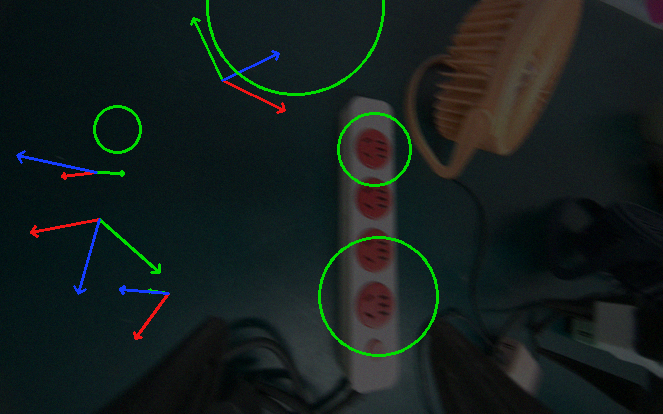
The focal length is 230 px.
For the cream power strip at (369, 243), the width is 2.0 inches.
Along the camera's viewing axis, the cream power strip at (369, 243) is 8.0 inches out.
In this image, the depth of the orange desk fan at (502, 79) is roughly 6.8 inches.
